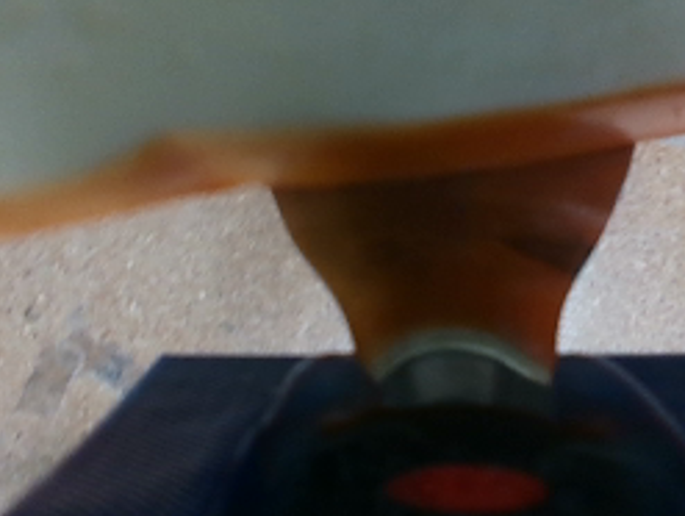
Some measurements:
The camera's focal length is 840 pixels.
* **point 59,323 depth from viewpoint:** 10.0 inches
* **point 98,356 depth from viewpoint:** 10.1 inches
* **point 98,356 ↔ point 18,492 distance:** 2.0 inches
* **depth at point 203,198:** 9.7 inches
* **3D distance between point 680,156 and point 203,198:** 5.4 inches
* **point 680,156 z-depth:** 9.3 inches
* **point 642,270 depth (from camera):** 9.6 inches
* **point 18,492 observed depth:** 10.4 inches
